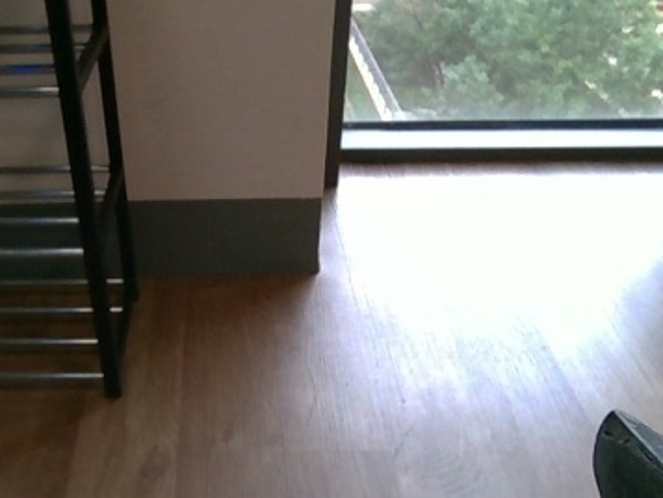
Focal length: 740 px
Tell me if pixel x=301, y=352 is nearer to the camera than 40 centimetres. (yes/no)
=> no
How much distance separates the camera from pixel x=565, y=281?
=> I'd say 105.2 centimetres.
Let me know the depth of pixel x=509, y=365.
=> The camera is 89.8 centimetres from pixel x=509, y=365.
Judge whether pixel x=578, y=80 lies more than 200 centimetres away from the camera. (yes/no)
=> no
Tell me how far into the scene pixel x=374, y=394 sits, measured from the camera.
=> I'd say 83.8 centimetres.
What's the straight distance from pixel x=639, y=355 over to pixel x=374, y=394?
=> Roughly 33.3 centimetres in a straight line.
